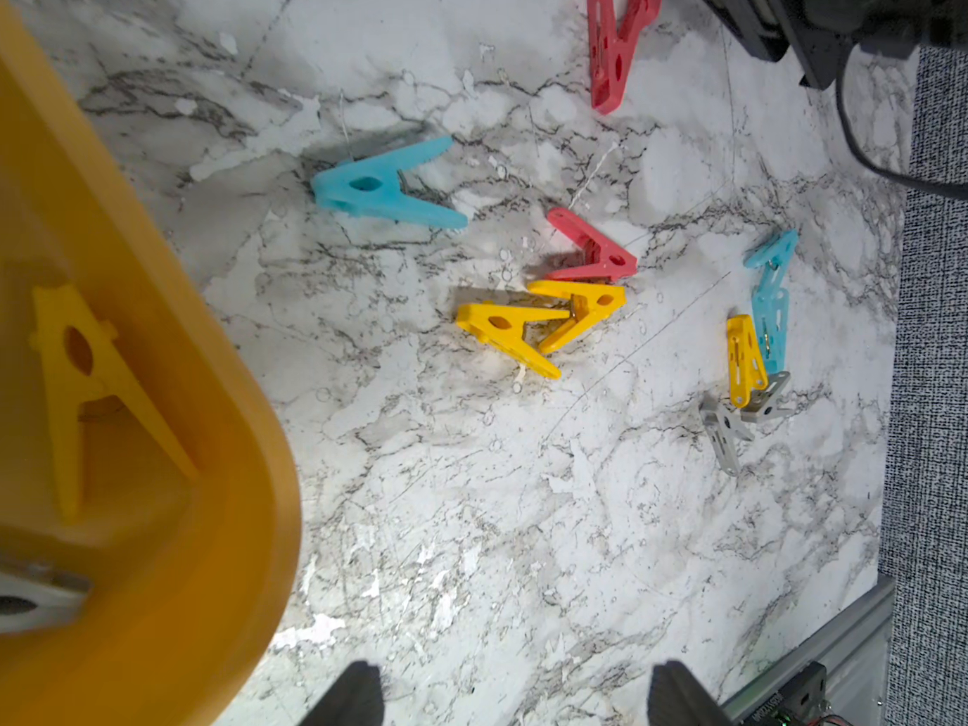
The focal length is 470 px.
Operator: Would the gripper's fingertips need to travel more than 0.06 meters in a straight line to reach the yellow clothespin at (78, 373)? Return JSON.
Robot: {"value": true}
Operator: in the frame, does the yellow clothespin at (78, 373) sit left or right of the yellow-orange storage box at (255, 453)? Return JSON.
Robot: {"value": "left"}
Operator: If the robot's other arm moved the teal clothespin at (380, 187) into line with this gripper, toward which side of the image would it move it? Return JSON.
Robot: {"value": "right"}
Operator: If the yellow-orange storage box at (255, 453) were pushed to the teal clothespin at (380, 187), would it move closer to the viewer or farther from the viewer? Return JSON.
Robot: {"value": "farther"}
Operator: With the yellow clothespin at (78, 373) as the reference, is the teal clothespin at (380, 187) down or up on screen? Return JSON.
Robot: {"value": "up"}
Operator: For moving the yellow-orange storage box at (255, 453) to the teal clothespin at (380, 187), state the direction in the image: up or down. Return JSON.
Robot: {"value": "up"}
